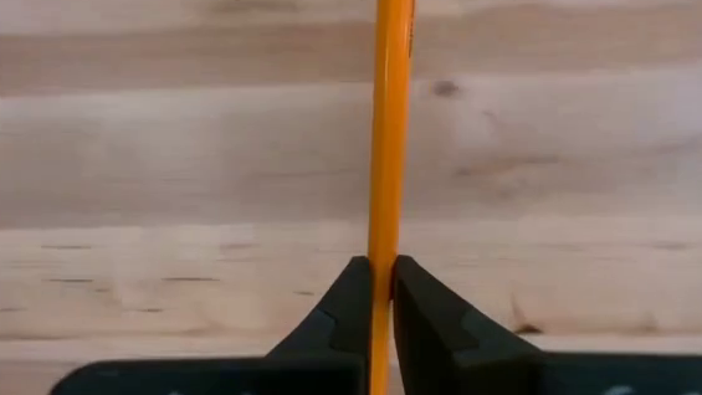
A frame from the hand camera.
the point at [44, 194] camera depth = 5.3 inches
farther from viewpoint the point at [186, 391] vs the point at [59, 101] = the point at [59, 101]
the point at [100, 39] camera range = 4.6 inches
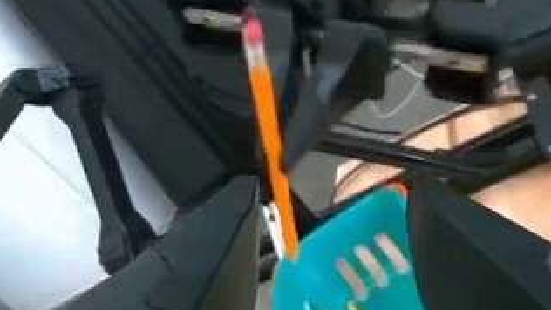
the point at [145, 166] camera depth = 134.3 inches
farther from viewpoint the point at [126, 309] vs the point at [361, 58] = the point at [361, 58]
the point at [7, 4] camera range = 120.9 inches
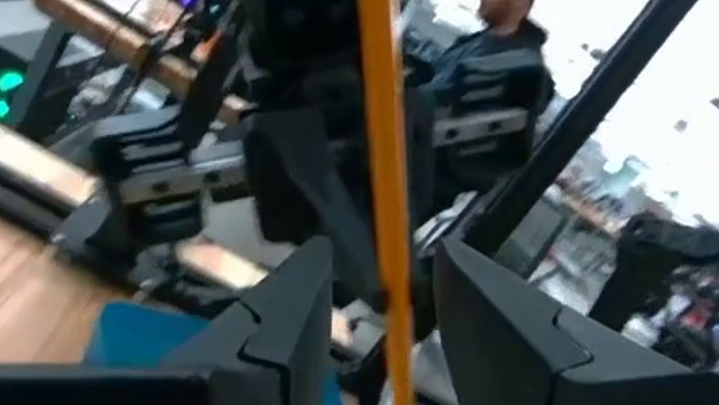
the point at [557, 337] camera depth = 2.7 inches
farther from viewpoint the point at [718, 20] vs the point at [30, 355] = the point at [718, 20]
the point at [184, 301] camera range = 24.6 inches
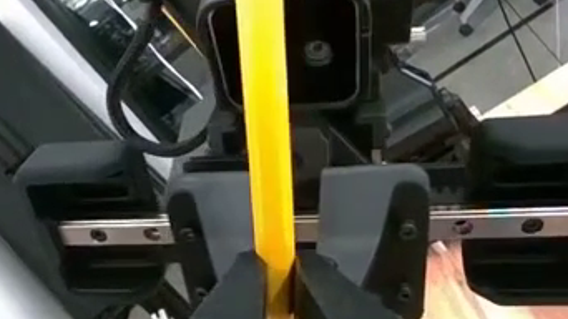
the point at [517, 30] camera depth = 110.2 inches
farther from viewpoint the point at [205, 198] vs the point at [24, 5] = the point at [24, 5]
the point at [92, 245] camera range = 7.0 inches
